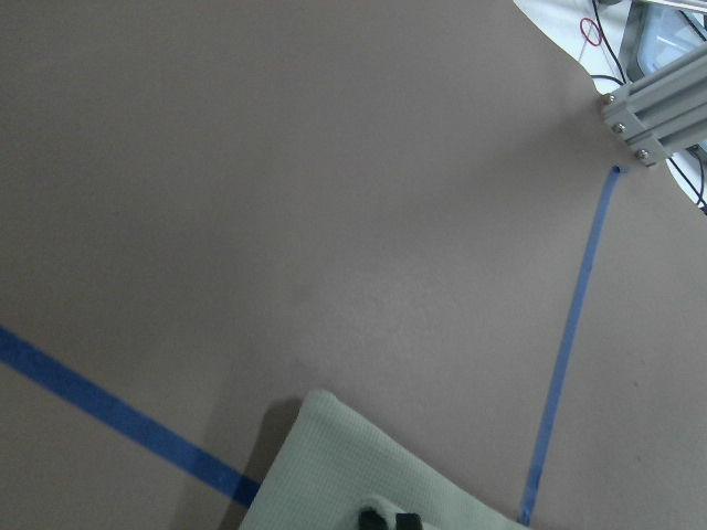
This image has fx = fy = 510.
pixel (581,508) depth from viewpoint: 12.3 inches
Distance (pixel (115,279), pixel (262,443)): 3.7 inches
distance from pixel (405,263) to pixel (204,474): 5.9 inches
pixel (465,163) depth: 13.4 inches
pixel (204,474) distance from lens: 8.4 inches
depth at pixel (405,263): 11.6 inches
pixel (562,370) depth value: 13.3 inches
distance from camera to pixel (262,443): 8.9 inches
